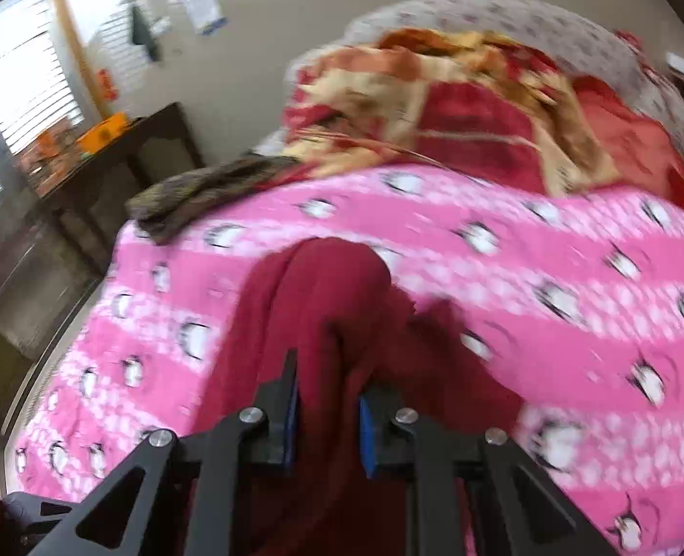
How far from the camera would you say the dark wooden table seen at 142,140 is? Give it in cm. No need to be exact. Format: JSON
Answer: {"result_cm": 122}
Judging from the image, how far is the red garment seen at 317,299 from the surface at 209,187? Give it in cm. No need to be exact. Format: JSON
Answer: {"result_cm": 38}
I want the depth gap: how far behind the surface at 298,440 is the surface at 201,184? Give it in cm. No need to be exact. Format: JSON
Answer: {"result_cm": 31}
what is distance between the dark wooden table seen at 142,140 and the brown patterned cloth seen at 210,183
Give it in cm. No need to be exact. Format: JSON
Answer: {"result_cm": 135}
Tell me whether the red garment seen at 317,299 is closer to the camera than the brown patterned cloth seen at 210,183. Format: JSON
Answer: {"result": true}
